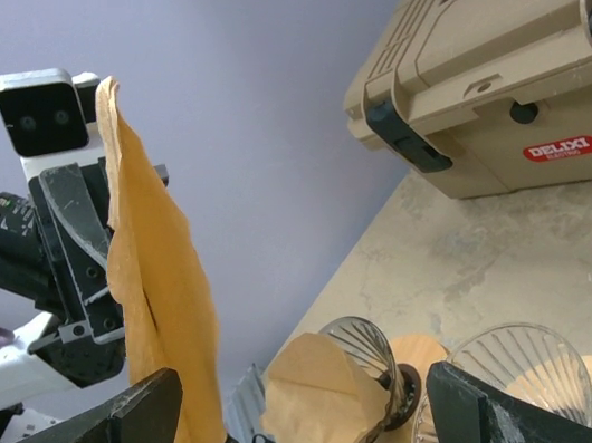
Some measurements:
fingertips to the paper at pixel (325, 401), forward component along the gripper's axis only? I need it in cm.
9.1cm
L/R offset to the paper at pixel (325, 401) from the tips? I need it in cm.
1.7cm right
